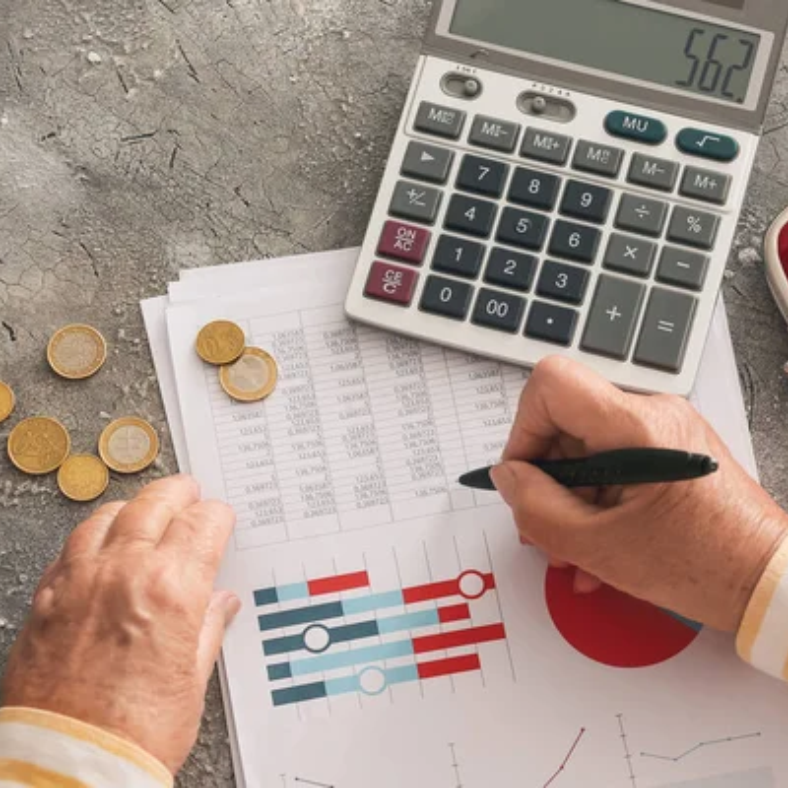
The black ballpoint pen — how wide is it in reality? (in millimetres) Tell me briefly.
Answer:
The black ballpoint pen is roughly 11 millimeters across.
Give the depth of the black ballpoint pen relative to the camera. (in millimetres) Tell me briefly.
Answer:
In camera coordinates, the black ballpoint pen has a depth of 665 millimeters.
Please report the distance between the lens and the calculator keypad. (in millimetres) Tell me briefly.
Answer:
The estimated depth of the calculator keypad from the camera is 732 millimeters.
Give an estimate of the overall length of the calculator keypad. (in millimetres) Tell me briefly.
Answer:
At its longest, the calculator keypad measures roughly 127 millimeters.
